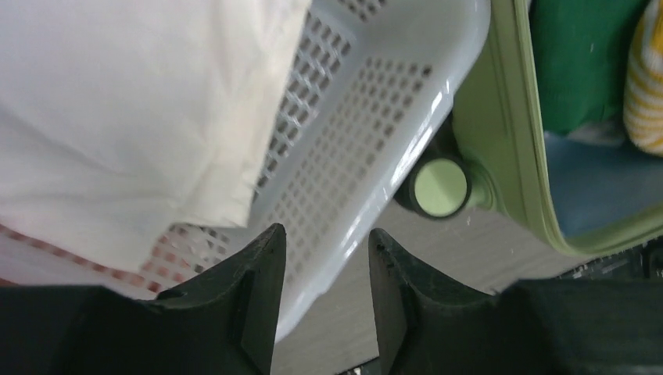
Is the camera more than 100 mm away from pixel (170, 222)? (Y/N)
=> Y
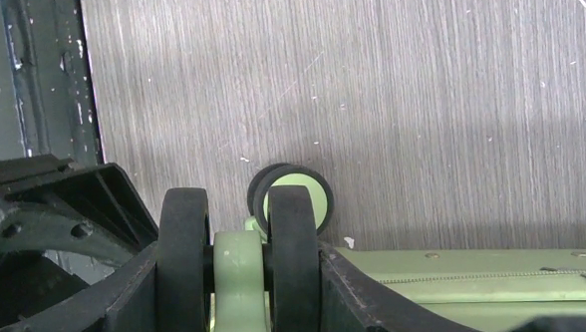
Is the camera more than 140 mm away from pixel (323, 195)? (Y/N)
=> Y
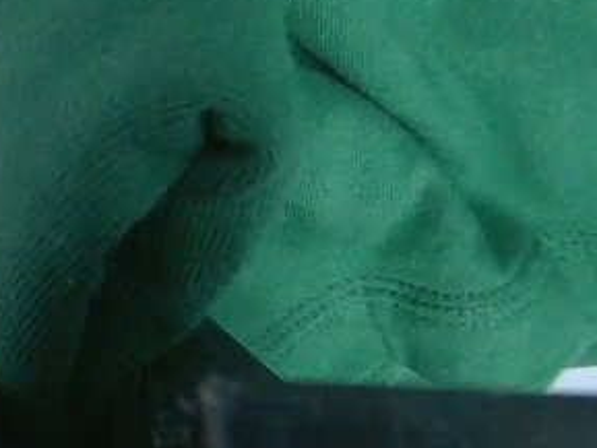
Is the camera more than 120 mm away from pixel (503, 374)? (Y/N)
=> Y
